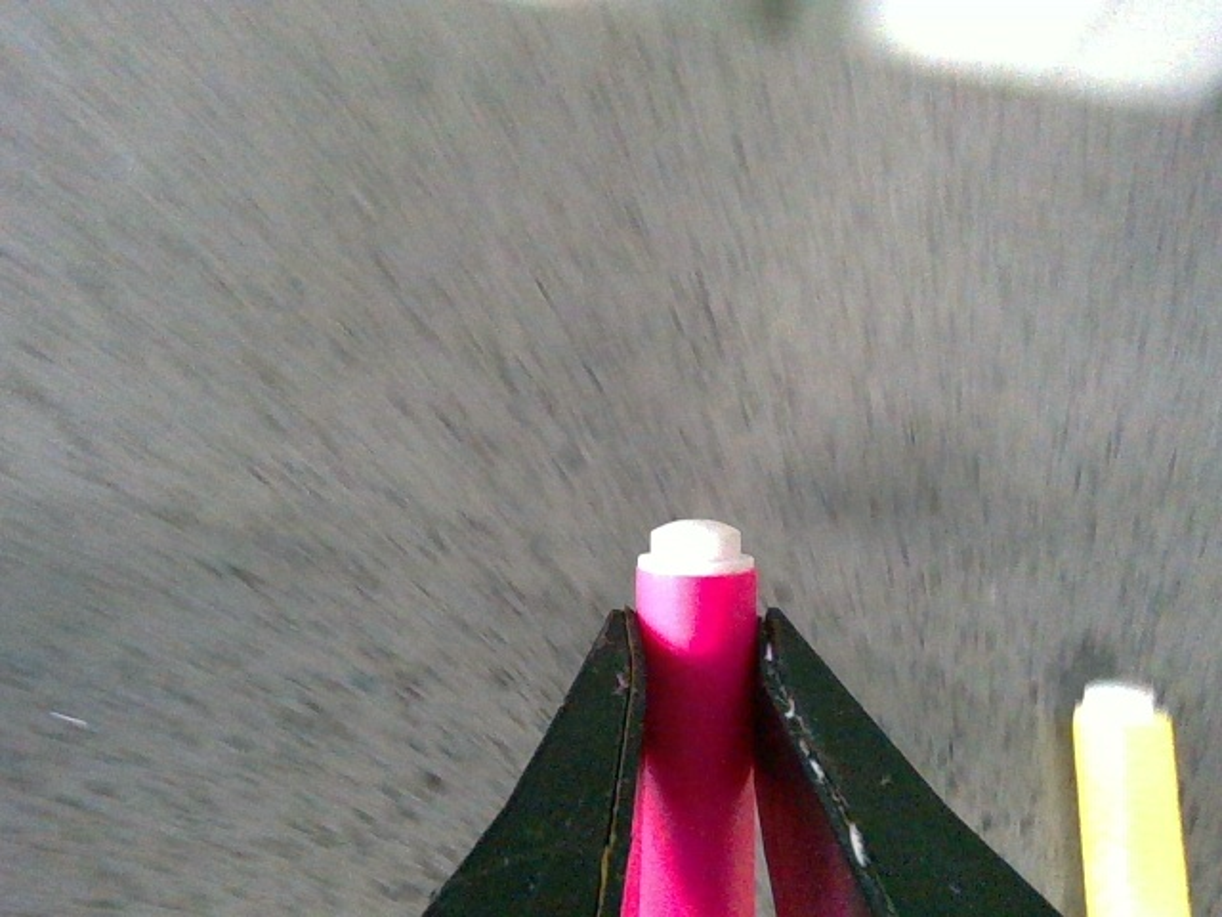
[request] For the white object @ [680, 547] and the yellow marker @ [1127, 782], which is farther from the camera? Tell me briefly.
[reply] Farther: the yellow marker
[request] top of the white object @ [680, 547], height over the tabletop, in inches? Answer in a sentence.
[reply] Its top is 3.6 in up.
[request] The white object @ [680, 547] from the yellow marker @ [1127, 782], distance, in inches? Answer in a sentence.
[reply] That's roughly 5.2 in.
